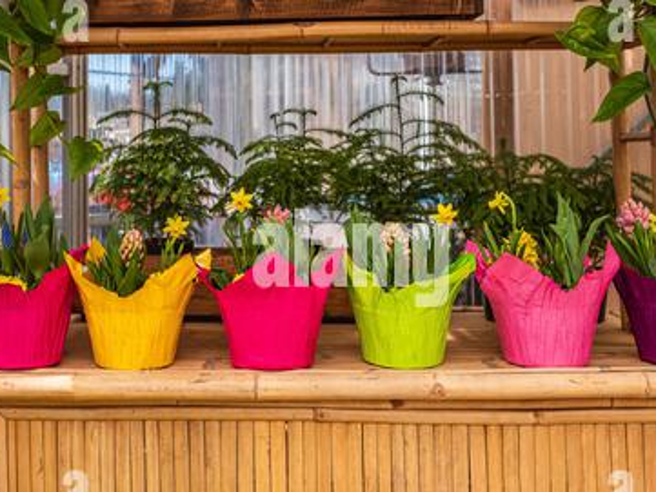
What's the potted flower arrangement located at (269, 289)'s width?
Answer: About 0.17 m.
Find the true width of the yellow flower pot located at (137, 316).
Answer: About 0.20 m.
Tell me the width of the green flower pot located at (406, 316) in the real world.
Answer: About 0.19 m.
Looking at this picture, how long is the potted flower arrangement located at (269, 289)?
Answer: About 0.25 m.
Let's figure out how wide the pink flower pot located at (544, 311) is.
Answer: About 0.20 m.
